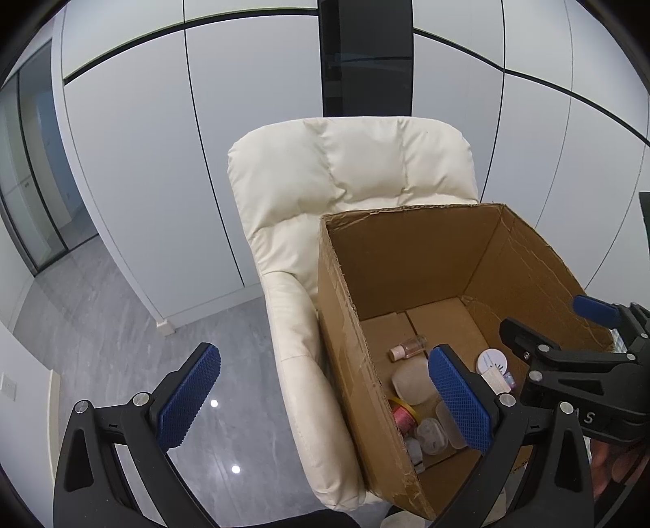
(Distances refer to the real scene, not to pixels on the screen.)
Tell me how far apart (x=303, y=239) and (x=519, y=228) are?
1.119 feet

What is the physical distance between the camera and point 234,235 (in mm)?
797

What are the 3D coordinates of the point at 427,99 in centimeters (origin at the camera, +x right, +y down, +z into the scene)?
(41.3, -69.7, 74.8)

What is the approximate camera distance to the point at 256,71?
0.491 metres

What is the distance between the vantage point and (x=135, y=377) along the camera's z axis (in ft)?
2.435

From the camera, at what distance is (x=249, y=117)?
0.576 meters

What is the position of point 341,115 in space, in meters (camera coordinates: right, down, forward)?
(0.060, -0.515, 0.685)

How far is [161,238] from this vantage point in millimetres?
674

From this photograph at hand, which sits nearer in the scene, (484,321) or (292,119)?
(484,321)

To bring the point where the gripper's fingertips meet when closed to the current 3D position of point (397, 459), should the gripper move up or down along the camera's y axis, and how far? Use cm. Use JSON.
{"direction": "down", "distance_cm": 7.0}

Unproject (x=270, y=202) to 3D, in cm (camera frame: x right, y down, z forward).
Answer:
(-8.0, -11.1, 36.6)

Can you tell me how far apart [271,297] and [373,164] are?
0.305 metres

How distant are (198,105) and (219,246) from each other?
0.471 meters

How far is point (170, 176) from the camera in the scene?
575mm

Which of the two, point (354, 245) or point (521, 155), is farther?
point (521, 155)

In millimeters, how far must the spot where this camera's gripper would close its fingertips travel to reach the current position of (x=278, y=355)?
159

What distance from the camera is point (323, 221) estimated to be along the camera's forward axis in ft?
0.814

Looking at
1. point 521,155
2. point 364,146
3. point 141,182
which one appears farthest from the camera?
point 521,155

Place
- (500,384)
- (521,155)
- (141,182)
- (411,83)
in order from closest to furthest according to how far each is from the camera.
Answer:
(500,384), (141,182), (411,83), (521,155)

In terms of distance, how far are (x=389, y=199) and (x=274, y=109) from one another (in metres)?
0.433

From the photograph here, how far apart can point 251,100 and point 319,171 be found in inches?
15.12

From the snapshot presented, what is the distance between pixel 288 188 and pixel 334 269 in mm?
226

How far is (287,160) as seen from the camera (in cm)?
37.1

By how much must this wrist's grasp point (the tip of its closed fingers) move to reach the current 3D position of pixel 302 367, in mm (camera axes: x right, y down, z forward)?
(-22, 63, 119)

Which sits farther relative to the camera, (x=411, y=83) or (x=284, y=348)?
(x=411, y=83)

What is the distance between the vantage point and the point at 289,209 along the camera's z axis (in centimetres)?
38.3

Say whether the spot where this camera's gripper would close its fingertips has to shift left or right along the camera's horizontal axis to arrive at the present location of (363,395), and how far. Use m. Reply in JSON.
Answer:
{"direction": "right", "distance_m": 0.029}
